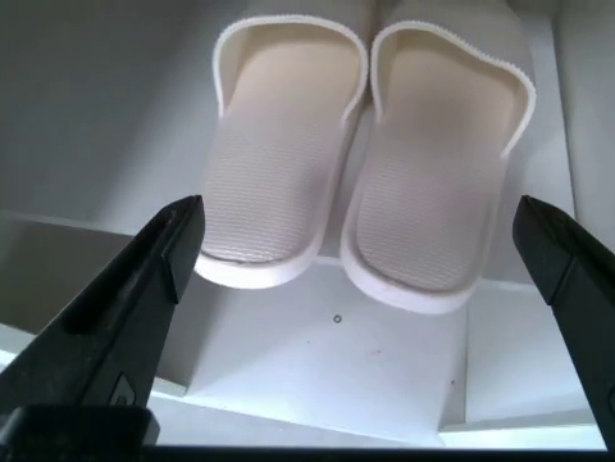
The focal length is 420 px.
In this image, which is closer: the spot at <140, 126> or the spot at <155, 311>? the spot at <155, 311>
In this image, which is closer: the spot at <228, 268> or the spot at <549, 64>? the spot at <228, 268>
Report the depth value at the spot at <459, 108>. 25.1 centimeters
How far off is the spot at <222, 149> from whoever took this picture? 26.1 centimeters
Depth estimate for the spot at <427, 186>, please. 22.9 centimeters
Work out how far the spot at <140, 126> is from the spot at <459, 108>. 20.8 centimeters
